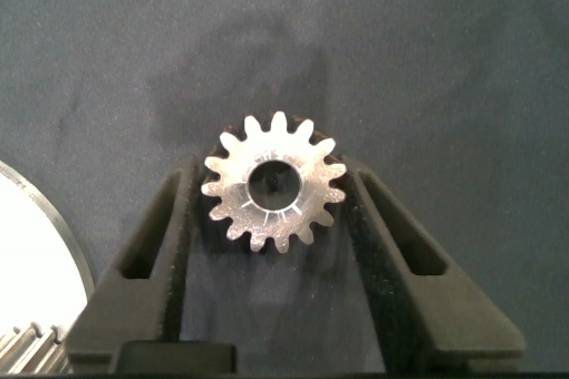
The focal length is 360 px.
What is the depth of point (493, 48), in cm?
11.6
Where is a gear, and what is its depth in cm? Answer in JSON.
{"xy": [276, 155], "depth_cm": 11.0}
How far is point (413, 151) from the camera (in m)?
0.12
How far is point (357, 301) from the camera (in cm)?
13.9
